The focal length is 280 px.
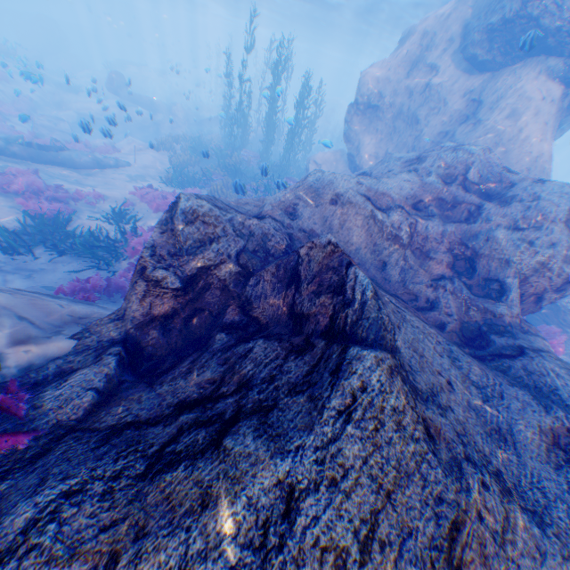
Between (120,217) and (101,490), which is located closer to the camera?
(101,490)

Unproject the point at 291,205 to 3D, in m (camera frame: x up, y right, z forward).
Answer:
(1.91, 0.16, 6.83)

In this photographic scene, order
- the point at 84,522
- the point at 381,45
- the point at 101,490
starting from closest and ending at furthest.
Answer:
the point at 84,522 < the point at 101,490 < the point at 381,45

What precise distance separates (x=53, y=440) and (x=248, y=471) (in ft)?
6.21

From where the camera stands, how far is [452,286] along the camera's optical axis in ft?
20.9

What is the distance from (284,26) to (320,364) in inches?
2256

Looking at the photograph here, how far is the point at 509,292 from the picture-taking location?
6098mm

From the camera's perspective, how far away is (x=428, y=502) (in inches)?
87.5

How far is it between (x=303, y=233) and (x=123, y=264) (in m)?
6.54

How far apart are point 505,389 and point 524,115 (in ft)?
40.5

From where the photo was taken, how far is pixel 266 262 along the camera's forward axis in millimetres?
5184

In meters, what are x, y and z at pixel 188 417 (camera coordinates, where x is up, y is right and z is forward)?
(-1.33, -0.97, 2.87)

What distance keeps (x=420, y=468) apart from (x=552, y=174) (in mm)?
45574

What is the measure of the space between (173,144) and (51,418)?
20.3m

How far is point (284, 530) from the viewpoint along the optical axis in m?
1.92

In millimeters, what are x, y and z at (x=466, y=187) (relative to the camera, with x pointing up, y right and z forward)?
(2807, 5217, 8203)

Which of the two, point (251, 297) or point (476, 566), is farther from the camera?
point (251, 297)

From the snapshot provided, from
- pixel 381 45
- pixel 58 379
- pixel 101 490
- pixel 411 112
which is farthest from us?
pixel 381 45

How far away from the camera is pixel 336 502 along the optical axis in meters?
2.05

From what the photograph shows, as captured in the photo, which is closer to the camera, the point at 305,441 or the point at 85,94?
the point at 305,441

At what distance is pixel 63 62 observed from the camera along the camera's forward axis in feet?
122

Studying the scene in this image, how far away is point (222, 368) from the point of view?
3539mm

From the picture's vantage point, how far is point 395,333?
11.4 feet
